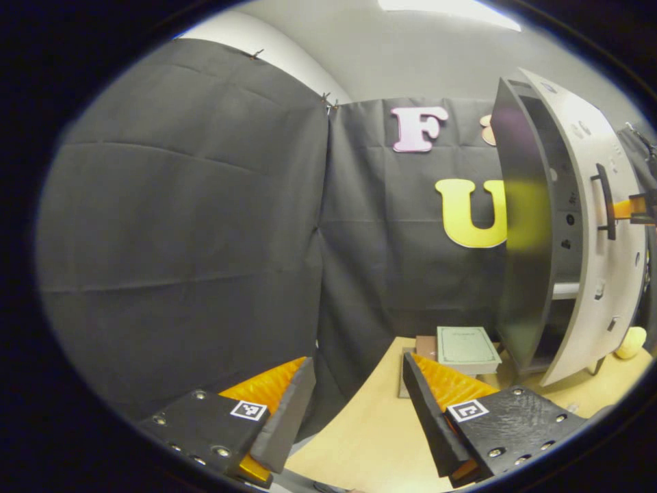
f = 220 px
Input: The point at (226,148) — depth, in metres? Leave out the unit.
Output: 0.609
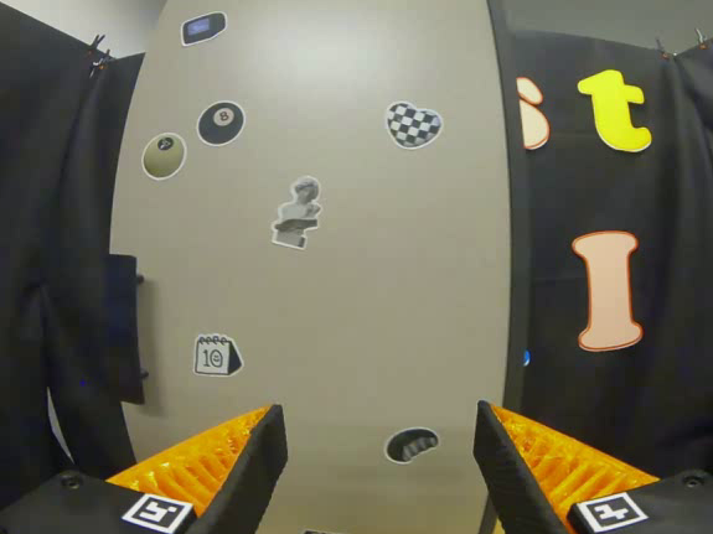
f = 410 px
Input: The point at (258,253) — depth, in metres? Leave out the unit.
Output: 0.289
